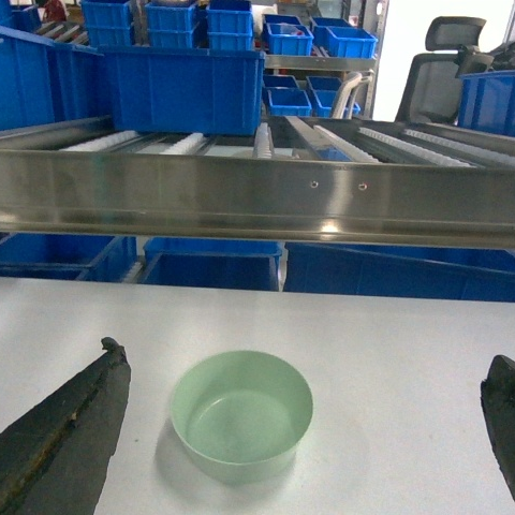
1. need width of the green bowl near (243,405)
My estimate is 12 centimeters.
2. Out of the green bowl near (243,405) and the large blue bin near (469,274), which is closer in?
The green bowl, I think.
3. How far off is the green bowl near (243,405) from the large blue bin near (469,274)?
It's about 58 centimeters.
